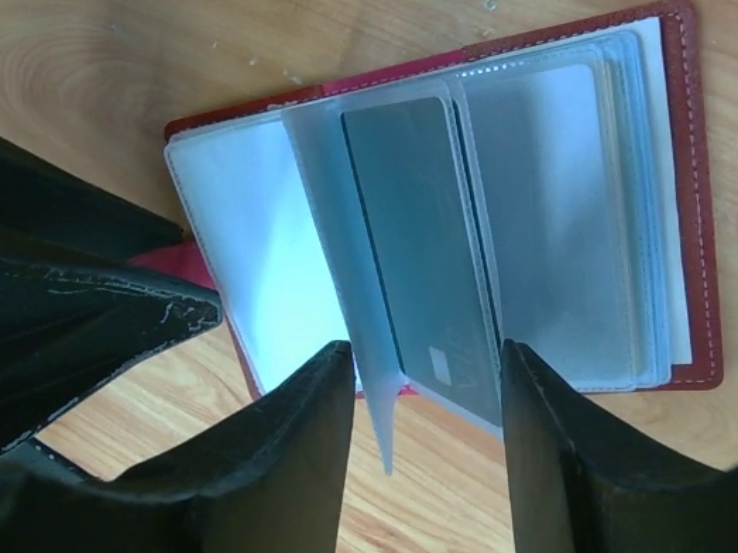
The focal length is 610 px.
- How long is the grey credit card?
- 3.4 in
